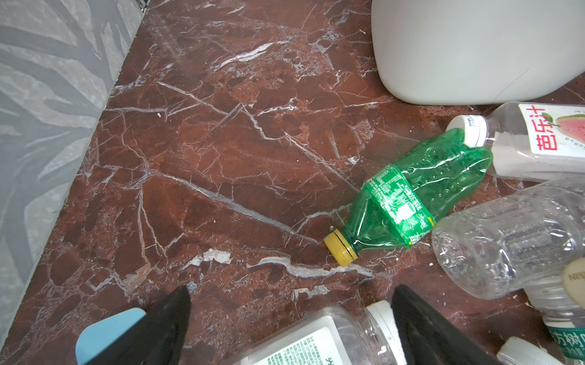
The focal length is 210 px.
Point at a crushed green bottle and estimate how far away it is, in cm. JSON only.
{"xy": [415, 190], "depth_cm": 18.5}
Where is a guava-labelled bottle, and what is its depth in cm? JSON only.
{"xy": [533, 134], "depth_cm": 18.1}
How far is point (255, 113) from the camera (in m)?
0.28
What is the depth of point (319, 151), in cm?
25.1
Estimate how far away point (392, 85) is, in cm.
24.5
